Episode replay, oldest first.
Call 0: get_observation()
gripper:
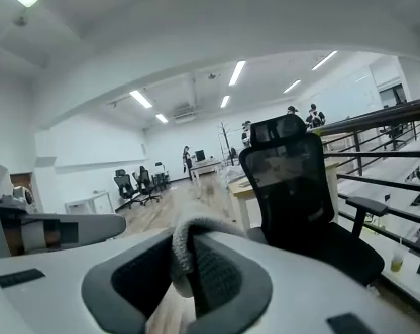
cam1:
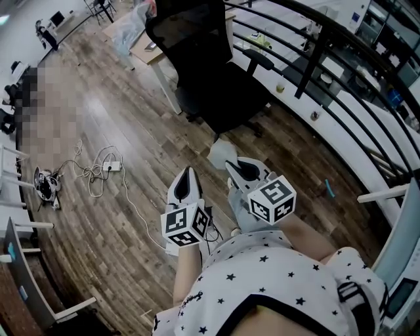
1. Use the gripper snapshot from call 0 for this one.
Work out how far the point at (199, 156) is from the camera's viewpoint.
16.1 feet.
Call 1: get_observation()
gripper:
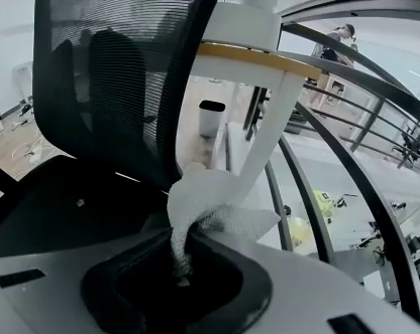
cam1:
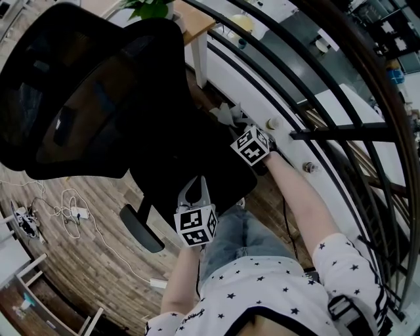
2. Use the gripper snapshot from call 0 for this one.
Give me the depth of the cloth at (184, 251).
0.3 feet.
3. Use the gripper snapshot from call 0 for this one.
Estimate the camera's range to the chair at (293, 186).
2.8 feet.
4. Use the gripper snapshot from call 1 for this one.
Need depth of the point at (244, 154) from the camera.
3.6 feet.
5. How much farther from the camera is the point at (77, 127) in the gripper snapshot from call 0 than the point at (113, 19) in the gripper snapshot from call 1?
7.6 feet.
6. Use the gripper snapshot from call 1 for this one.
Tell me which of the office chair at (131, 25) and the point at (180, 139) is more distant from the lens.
The point at (180, 139).
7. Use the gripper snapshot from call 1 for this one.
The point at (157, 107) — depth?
0.7 feet.
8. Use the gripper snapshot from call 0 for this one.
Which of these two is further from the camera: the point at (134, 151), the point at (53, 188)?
The point at (134, 151).
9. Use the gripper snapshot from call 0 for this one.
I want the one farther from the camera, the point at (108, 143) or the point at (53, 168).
The point at (108, 143).
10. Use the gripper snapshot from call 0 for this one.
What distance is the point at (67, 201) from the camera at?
6.7 feet.
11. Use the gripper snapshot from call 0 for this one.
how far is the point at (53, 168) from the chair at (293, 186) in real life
10.5 feet.
